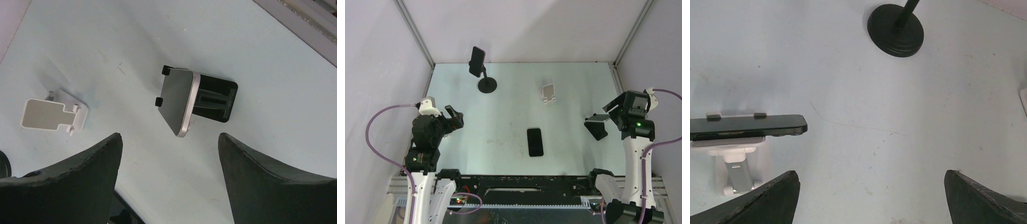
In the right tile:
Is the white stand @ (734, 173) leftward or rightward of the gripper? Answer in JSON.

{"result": "left"}

